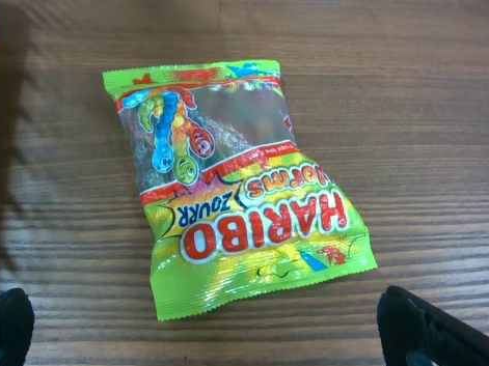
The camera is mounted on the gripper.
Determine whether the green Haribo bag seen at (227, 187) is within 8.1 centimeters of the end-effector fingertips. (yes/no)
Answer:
no
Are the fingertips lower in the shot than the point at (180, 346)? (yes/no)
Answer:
no
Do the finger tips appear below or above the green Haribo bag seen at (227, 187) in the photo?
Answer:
below
